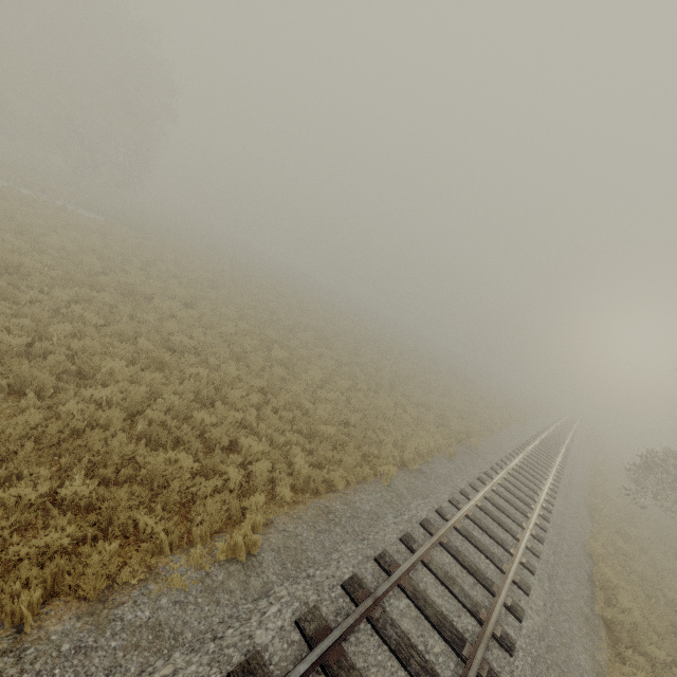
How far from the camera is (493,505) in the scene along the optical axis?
11.0 meters

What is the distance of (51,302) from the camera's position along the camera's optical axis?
9961 millimetres

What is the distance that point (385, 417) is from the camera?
14688mm

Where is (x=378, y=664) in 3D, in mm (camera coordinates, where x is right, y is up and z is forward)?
(540, -4444, 4609)

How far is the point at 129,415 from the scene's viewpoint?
25.5 ft

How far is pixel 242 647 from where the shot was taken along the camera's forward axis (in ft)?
13.2

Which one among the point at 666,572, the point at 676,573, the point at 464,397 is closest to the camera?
the point at 666,572

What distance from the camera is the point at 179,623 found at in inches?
161

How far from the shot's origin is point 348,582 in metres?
5.52

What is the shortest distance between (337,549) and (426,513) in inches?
130

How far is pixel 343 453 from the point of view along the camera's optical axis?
9.95 metres

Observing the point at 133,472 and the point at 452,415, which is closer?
the point at 133,472

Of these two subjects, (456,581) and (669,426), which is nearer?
(456,581)

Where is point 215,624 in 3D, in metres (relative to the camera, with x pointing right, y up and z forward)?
(-1.55, -3.59, 4.25)

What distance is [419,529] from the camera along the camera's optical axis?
25.8 feet

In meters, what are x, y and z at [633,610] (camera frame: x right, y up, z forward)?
(8.16, -7.54, 9.38)

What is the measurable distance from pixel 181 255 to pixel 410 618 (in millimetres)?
25871

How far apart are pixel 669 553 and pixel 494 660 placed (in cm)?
1835

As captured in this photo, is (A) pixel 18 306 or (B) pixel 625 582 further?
(B) pixel 625 582

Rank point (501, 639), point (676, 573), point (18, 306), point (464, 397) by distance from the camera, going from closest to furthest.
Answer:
point (501, 639)
point (18, 306)
point (676, 573)
point (464, 397)
